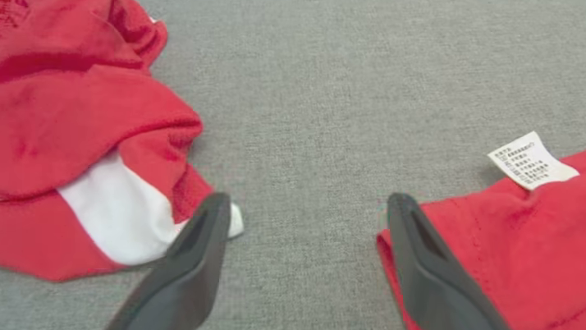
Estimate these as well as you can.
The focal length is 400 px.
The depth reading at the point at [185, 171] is 20 cm.
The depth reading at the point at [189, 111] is 20 cm.
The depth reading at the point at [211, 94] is 24 cm.
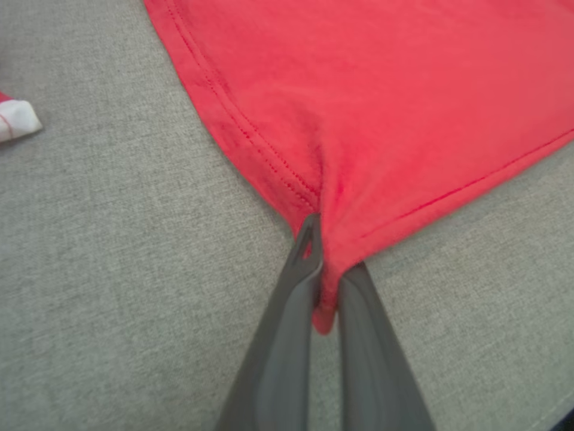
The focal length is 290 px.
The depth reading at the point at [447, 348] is 12 cm.
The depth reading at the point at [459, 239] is 13 cm.
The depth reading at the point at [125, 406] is 10 cm.
